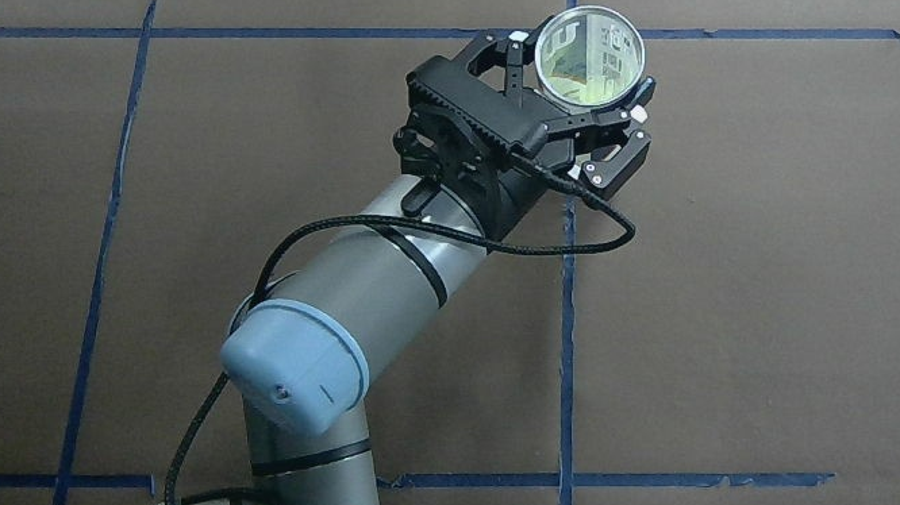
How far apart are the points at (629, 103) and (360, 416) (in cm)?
27.4
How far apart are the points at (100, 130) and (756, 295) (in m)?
0.60
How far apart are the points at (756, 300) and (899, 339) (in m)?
0.12
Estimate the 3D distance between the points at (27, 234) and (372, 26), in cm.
34.9
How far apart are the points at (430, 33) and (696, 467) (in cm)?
45.8
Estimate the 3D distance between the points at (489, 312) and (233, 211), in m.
0.24
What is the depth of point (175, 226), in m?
0.82
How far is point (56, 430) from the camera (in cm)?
76.3
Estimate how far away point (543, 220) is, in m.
0.83
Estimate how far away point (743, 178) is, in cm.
84.8
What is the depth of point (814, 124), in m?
0.86
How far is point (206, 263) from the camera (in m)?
0.82
